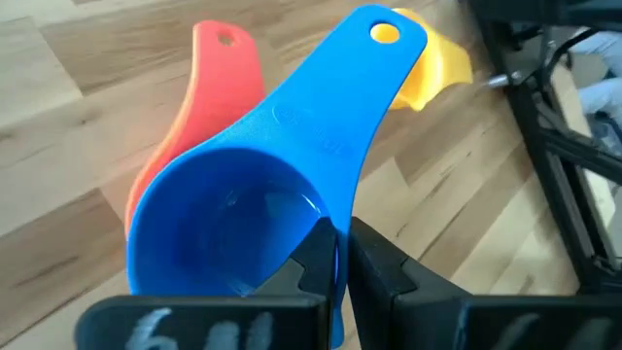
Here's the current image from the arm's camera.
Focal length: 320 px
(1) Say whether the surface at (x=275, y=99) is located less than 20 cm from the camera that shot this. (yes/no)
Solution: Yes
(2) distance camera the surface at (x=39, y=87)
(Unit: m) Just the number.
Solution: 0.155
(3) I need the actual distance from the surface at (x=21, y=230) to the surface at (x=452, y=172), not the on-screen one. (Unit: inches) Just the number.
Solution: 12.7
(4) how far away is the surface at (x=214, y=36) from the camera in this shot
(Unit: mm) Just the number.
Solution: 152
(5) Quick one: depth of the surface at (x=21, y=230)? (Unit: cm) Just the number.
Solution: 14.8
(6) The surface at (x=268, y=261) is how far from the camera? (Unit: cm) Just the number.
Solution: 13.0
